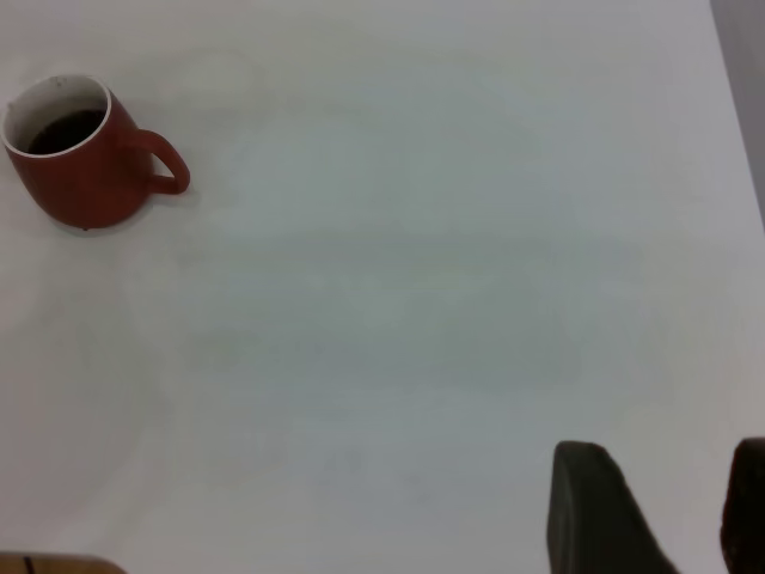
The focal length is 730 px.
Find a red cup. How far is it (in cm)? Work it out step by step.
Location: (78, 156)
Edges: (27, 187), (134, 123)
Size in pixels = sqrt((134 - 27)**2 + (187 - 123)**2) = 125 px
Real size ~ 8.9 cm
Depth = focal length * real size / size in pixels = 730 * 8.9 / 125 = 52.0 cm
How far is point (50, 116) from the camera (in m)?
0.539
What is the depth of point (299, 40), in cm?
66.2
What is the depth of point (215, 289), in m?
0.540
